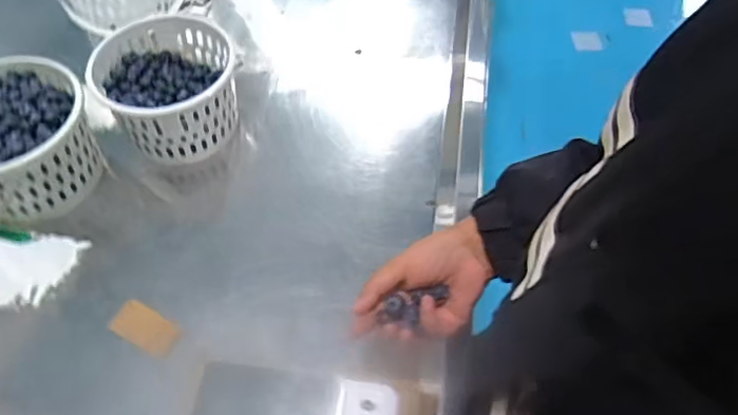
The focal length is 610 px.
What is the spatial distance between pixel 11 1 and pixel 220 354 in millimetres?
940

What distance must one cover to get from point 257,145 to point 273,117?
0.07 metres

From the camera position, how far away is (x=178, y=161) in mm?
797

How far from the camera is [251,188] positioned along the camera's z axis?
2.742ft

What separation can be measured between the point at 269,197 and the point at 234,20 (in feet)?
1.12

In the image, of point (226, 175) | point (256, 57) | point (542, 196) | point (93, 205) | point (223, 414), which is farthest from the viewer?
point (256, 57)

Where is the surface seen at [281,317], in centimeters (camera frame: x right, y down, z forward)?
(-9.8, 12.3, 68.6)

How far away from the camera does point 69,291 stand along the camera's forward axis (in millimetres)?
715

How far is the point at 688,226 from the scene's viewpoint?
0.936ft

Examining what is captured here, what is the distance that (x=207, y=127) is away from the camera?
769 mm

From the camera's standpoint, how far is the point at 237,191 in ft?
2.72

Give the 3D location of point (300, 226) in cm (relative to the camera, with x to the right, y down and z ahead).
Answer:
(-8.9, 2.4, 78.7)

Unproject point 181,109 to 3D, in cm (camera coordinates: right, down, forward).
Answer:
(-22.1, -11.5, 71.1)

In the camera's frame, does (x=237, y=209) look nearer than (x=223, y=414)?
No

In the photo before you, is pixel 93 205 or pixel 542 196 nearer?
pixel 542 196

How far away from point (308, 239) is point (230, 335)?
0.542ft

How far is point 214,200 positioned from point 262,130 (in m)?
0.16

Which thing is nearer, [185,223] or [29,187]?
[29,187]

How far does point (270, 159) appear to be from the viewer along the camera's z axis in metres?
0.89

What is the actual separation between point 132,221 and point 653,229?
637 millimetres

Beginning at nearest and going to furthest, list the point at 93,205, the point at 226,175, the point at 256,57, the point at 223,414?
the point at 223,414 → the point at 93,205 → the point at 226,175 → the point at 256,57

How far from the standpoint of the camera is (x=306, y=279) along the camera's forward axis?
72.7cm

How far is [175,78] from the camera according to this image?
81.1 centimetres
